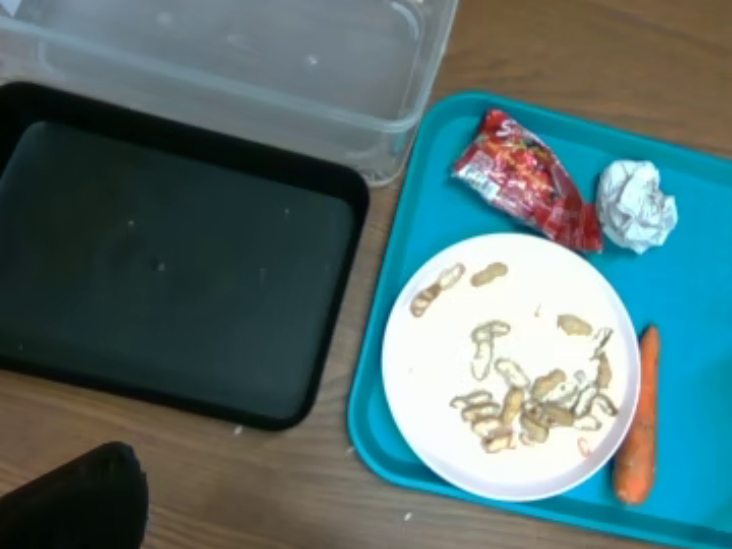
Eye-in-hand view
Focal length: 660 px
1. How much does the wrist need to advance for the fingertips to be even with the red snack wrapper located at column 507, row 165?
That'd be 0.414 metres.
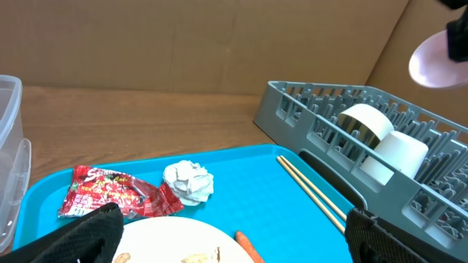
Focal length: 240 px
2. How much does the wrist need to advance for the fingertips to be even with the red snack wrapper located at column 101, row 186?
That'd be 0.151 metres.
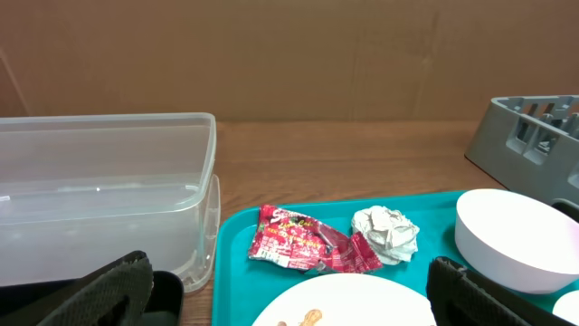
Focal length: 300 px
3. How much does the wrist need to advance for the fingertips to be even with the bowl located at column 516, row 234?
That'd be 0.158 metres.
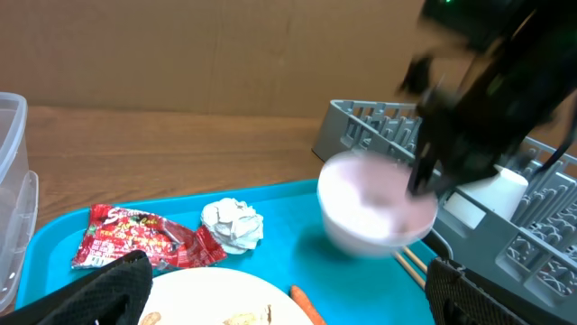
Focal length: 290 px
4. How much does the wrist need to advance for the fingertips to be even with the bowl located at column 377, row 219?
That'd be 0.202 metres.
